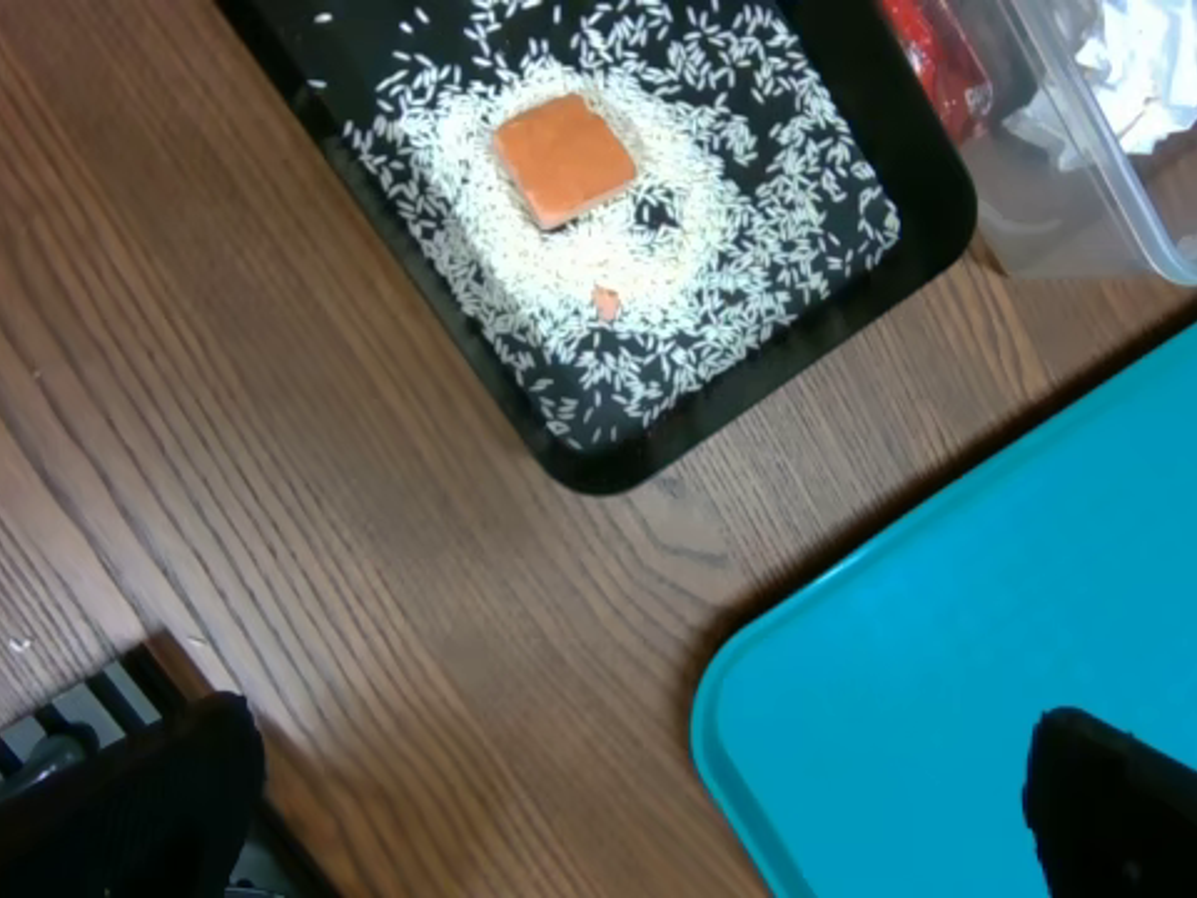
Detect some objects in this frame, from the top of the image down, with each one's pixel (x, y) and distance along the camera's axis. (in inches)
1. black tray: [317, 71]; 11.2 in
2. red plastic package: [953, 78]; 11.7 in
3. orange block: [562, 155]; 11.1 in

